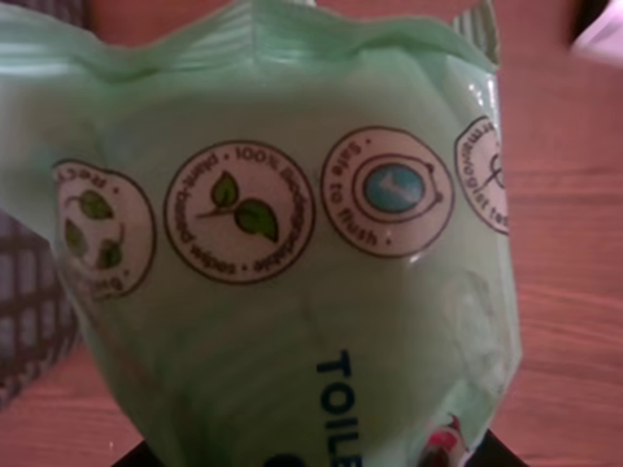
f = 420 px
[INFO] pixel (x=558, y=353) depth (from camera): 40.2 cm.
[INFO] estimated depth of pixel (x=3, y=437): 41.1 cm.
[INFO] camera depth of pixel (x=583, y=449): 40.7 cm.
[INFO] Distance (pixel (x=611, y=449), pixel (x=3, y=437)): 59.7 cm.
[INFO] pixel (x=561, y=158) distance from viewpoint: 39.3 cm.
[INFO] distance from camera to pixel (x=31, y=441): 41.1 cm.
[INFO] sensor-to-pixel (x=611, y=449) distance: 40.7 cm.
